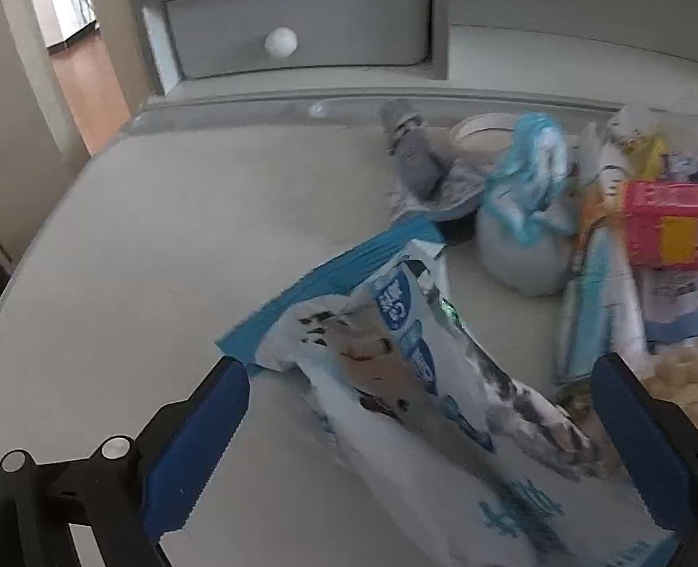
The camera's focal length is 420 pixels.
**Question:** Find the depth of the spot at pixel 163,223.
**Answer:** ~22.7 cm

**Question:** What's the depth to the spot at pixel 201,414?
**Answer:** ~9.0 cm

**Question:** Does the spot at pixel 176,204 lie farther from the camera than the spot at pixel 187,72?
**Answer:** no

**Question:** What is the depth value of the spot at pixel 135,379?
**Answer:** ~16.8 cm

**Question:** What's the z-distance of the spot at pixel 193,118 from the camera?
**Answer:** ~30.1 cm

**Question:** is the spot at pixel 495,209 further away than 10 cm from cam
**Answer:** yes

